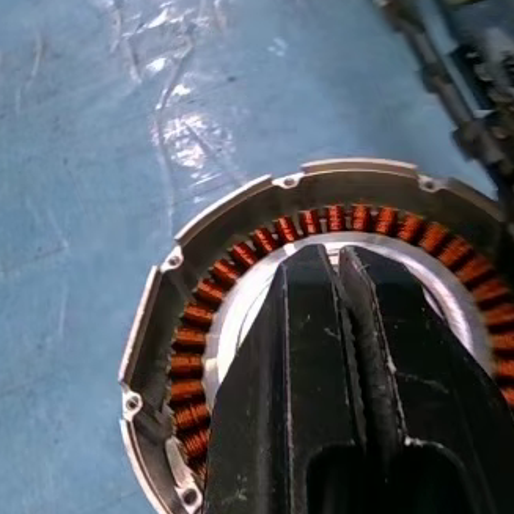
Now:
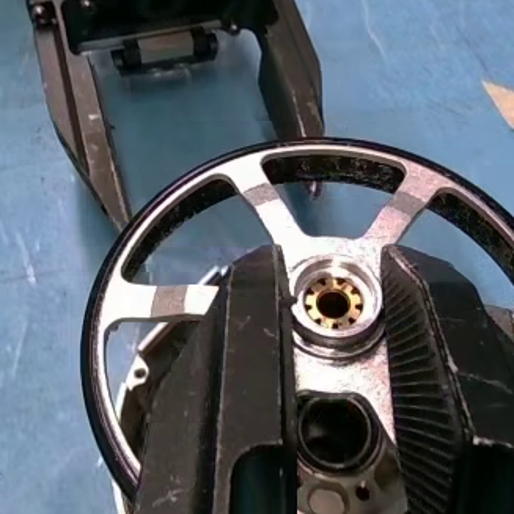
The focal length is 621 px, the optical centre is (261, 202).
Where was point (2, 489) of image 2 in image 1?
[63, 437]
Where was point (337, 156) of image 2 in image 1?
moved
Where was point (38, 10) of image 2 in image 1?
moved
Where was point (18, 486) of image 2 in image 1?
[76, 432]
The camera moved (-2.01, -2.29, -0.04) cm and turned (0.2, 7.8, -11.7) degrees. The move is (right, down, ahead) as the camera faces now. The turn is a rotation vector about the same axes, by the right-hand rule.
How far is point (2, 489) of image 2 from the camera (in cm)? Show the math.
Same point in image 1: (63, 437)
Lens distortion: small
Without the rotation = (63, 437) rotated by (-0.2, -7.8, 11.7) degrees = (-83, 397)
Parallax in y = 397 - 489 = -92 px
Pixels from centre = 397 - 202 = 195 px
Depth = (focal length * move down - pixels from centre * move ahead) / parallax = (621 * (-2.29) - 195 * (-0.04)) / (-92) = (-1422.09 - (-7.8)) / (-92) = -1414.29 / (-92) = 15.4 cm
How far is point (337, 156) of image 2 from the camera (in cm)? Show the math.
Same point in image 1: it moved, so can't triangulate
Depth ~ 12.3 cm
